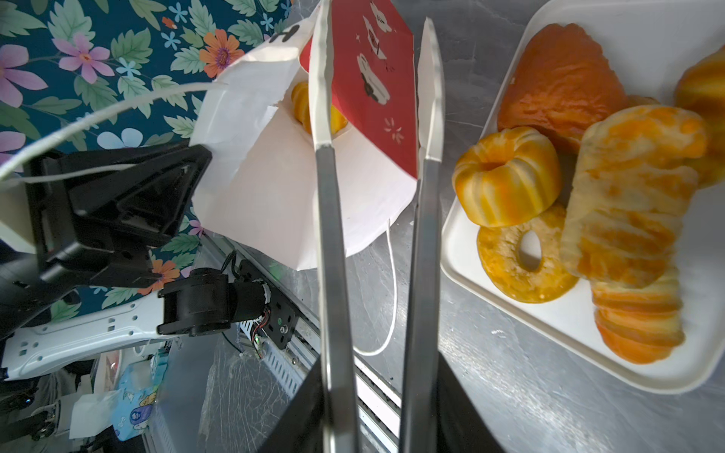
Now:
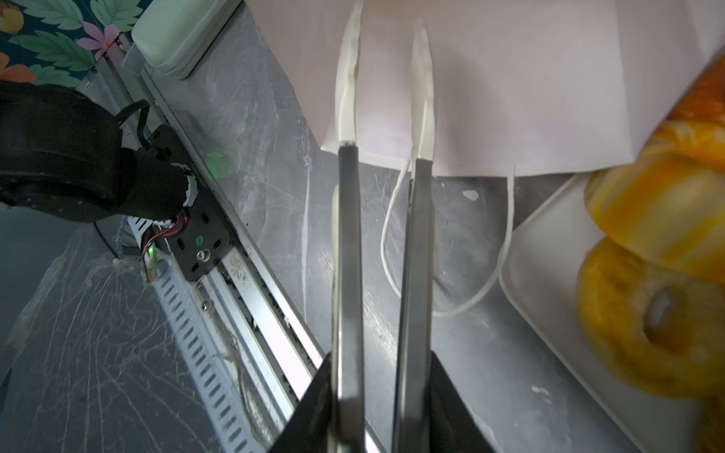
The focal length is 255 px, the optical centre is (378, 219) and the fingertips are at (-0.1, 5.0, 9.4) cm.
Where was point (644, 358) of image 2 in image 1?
[518, 282]
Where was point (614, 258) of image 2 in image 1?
[482, 229]
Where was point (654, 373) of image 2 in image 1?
[526, 289]
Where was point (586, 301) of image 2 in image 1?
[481, 261]
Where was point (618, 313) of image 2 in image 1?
[494, 261]
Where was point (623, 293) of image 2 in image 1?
[492, 248]
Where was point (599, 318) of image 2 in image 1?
[488, 269]
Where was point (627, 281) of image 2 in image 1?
[492, 241]
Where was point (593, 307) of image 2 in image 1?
[484, 264]
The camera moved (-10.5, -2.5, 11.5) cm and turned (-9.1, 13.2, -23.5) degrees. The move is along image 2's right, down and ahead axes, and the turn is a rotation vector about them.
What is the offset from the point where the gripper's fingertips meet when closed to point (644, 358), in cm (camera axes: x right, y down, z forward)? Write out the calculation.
Match in image 1: (518, 282)
Lens distortion: small
With the camera's turn undone = (518, 282) rotated by (9.1, -13.2, 23.5) degrees = (423, 271)
Shift in x = 423 - 644 = -221 px
Pixels from centre = 423 - 378 = 45 px
Depth = (focal length × move right - pixels from centre × move ahead) / shift = (255 × (-10.5) - 45 × 11.5) / (-221) = (-2677.5 - 517.5) / (-221) = -3195 / (-221) = 14.5 cm
Right of the camera ≈ 15.1 cm
Down from the camera ≈ 7.5 cm
Offset = (right, down, depth) - fingertips = (15.1, 7.5, 14.5) - (-0.1, 5.0, 9.4) = (15.2, 2.5, 5.1) cm
Between the fingers? no
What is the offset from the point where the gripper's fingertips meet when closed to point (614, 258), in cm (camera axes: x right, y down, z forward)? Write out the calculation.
Match in image 1: (482, 229)
Lens distortion: small
With the camera's turn undone = (482, 229) rotated by (9.1, -13.2, 23.5) degrees = (416, 217)
Shift in x = 416 - 614 = -198 px
Pixels from centre = 416 - 378 = 38 px
Depth = (focal length × move right - pixels from centre × move ahead) / shift = (255 × (-10.5) - 38 × 11.5) / (-198) = (-2677.5 - 437) / (-198) = -3114.5 / (-198) = 15.7 cm
Right of the camera = (x - centre x) × depth / focal length = (614 - 378) × 15.7 / 255 = 14.5 cm
Down from the camera = (y - centre y) × depth / focal length = (258 - 219) × 15.7 / 255 = 2.4 cm
Offset = (right, down, depth) - fingertips = (14.5, 2.4, 15.7) - (-0.1, 5.0, 9.4) = (14.6, -2.6, 6.3) cm
Between the fingers? no
